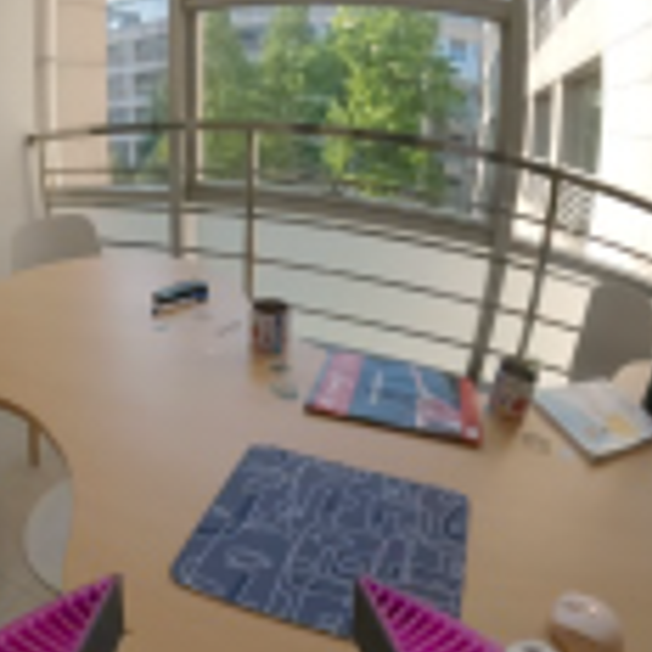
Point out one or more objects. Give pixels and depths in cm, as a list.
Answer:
- mouse [587, 632]: 37.0 cm
- laptop [621, 396]: 89.3 cm
- wooden table [115, 480]: 54.8 cm
- small cup [266, 328]: 87.9 cm

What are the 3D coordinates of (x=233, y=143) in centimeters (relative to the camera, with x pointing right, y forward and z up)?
(-41.2, 225.1, 90.0)

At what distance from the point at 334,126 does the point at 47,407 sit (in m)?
1.77

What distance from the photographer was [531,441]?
729mm

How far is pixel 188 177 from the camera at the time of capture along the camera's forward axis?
234.8 cm

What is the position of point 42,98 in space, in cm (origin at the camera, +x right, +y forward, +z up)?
(-163.0, 242.2, 149.2)

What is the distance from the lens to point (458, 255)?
6.920 ft

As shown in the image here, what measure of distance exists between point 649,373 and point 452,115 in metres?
1.35

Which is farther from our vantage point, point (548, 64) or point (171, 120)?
point (171, 120)

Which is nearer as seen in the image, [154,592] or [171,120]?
[154,592]

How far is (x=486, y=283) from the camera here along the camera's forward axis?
209.8cm

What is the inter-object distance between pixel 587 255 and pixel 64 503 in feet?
7.49

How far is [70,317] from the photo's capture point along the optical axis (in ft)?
3.21

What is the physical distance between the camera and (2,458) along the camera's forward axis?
1.52 metres

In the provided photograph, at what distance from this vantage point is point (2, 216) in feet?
7.39

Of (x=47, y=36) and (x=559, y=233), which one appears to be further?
(x=47, y=36)

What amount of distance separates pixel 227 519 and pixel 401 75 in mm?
1981

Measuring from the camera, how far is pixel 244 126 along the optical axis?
2110 mm
